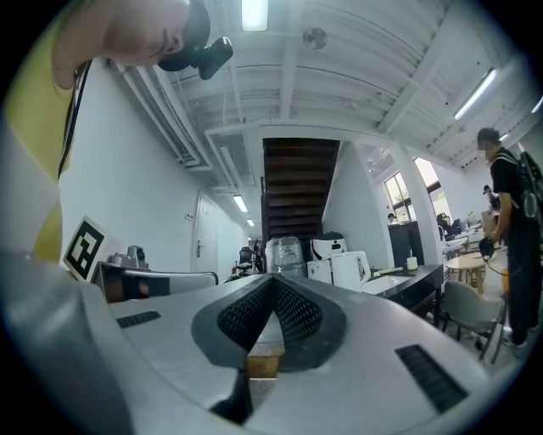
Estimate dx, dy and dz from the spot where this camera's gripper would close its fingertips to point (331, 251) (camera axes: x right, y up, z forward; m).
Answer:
(0.902, -0.513, 1.753)

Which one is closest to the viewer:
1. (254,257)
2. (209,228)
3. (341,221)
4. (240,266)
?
(341,221)

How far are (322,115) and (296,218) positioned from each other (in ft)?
7.094

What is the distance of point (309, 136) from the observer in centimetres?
167.5

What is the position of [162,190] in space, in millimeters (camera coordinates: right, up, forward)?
(-1512, 326, 1398)

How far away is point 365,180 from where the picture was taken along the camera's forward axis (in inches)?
61.61

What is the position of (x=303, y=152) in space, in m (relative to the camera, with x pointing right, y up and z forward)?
(0.505, 1.072, 2.047)

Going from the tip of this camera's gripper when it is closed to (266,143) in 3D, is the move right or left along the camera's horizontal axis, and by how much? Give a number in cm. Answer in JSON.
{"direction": "left", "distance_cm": 10.6}

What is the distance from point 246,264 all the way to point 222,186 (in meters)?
3.003

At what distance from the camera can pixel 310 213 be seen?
9.369ft

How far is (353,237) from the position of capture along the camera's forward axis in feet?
6.214

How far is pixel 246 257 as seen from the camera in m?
4.753

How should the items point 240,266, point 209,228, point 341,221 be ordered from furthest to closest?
point 240,266, point 209,228, point 341,221

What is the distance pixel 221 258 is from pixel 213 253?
469 millimetres

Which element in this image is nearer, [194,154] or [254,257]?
[194,154]

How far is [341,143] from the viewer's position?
2.001 m

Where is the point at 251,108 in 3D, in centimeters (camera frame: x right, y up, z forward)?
(-30.6, 145.4, 143.9)

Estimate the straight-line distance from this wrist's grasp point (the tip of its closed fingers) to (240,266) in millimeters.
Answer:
4691

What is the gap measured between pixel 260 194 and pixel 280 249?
6.270 feet

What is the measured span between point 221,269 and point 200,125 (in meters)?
3.205

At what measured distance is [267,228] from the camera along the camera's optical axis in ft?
10.029

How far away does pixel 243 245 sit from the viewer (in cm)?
503.0

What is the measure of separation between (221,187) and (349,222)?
274.5 centimetres

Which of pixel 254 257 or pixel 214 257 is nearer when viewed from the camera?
pixel 214 257

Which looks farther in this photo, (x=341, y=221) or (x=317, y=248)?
(x=341, y=221)

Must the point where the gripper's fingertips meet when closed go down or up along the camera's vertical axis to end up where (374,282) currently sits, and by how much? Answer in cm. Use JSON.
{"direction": "down", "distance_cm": 47.6}

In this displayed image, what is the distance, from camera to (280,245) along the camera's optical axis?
6.691 ft
